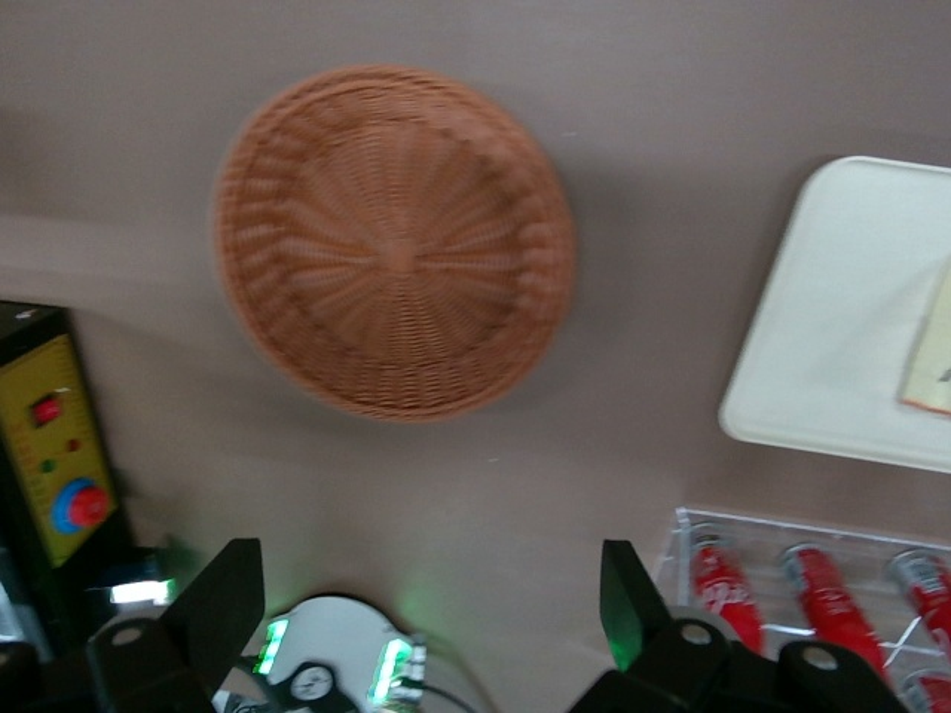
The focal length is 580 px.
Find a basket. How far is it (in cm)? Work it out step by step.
Pixel: (394, 241)
Edges: (230, 153), (555, 330)
Size in pixels = sqrt((555 - 230)^2 + (330 - 153)^2) = 370 px
True size ≈ 28.9 cm
Depth = focal length * true size / size in pixels = 580 * 28.9 / 370 = 45.3 cm
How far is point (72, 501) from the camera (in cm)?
59.3
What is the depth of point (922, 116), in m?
0.43
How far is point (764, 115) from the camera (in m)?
0.44
